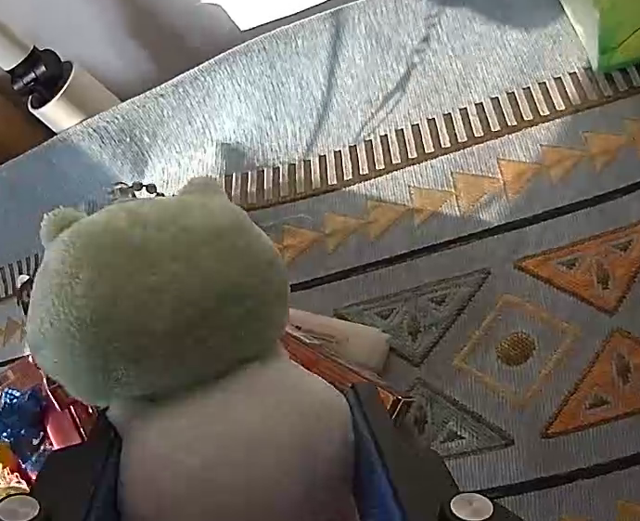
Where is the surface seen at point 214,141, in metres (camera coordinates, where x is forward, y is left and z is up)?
(0.389, 0.072, 0.083)

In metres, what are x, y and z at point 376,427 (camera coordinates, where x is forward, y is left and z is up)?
(0.103, -0.011, -0.031)

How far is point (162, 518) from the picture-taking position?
88mm

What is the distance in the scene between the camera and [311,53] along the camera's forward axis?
1.177 ft

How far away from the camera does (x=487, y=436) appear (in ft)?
0.816

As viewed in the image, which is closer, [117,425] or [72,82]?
[117,425]

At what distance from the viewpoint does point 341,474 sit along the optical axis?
10.2cm

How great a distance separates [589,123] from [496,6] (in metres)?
0.107

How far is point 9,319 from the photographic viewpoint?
43.0cm

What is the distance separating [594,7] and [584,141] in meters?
0.074

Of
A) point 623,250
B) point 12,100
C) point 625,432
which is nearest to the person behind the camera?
point 625,432

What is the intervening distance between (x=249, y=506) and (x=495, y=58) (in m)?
0.329

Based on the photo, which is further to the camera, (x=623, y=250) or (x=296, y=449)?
(x=623, y=250)

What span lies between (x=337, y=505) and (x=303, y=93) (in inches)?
12.35

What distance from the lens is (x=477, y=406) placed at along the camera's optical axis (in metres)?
0.258

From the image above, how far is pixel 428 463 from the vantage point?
0.092 meters

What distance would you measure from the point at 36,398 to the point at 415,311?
227mm

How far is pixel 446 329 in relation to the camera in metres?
0.282

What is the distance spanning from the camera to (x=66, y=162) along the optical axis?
1.217 ft

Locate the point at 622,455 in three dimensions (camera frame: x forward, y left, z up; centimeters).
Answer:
(21.8, -13.7, -8.5)

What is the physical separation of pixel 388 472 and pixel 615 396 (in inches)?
7.49

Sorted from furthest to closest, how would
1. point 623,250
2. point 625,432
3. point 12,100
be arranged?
point 12,100 → point 623,250 → point 625,432
